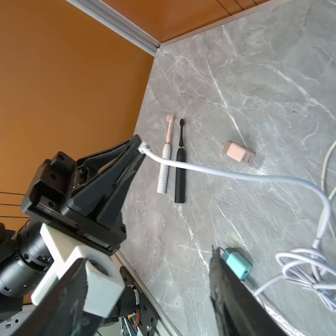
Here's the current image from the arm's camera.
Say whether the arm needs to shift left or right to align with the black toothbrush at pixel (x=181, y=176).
Right.
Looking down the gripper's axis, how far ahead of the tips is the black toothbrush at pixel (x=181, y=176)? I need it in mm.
389 mm.
